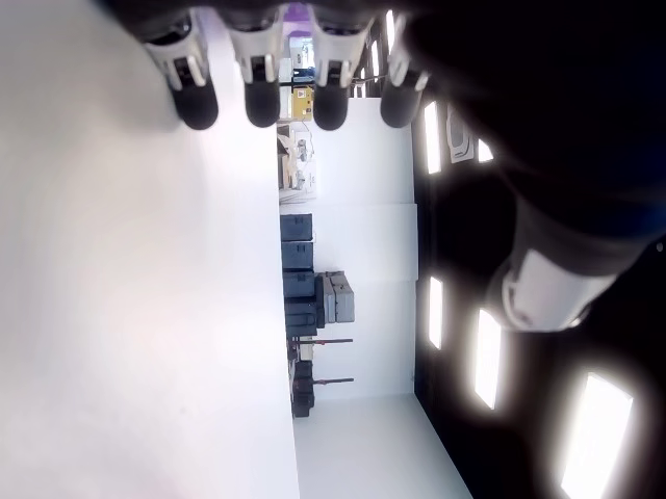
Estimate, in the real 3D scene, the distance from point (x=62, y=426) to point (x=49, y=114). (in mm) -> 58 mm.
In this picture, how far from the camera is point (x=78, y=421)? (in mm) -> 70 mm.
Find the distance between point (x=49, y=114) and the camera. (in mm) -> 61 mm.
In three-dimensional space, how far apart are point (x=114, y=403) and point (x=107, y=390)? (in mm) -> 5 mm.
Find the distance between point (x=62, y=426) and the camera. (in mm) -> 64 mm.
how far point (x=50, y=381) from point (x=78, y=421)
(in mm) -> 13 mm.
